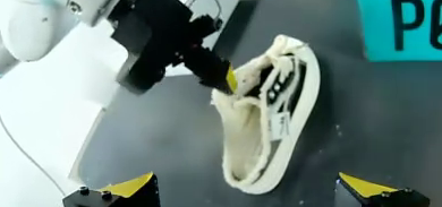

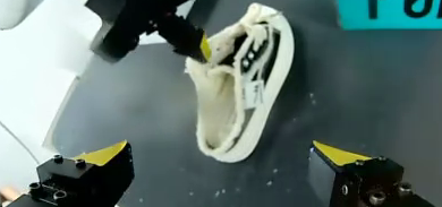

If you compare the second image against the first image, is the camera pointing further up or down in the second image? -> Down
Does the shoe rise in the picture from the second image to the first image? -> No
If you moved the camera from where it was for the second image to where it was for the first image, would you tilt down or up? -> Up
